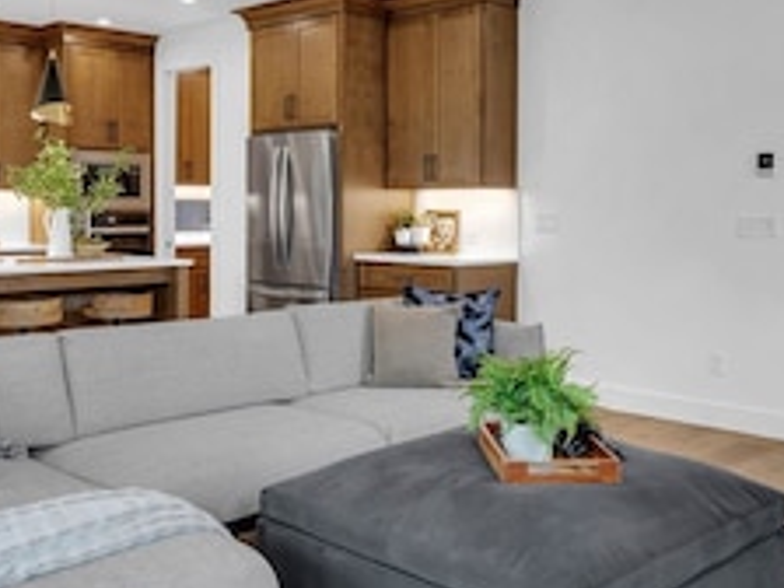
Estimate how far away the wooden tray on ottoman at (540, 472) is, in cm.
270.3
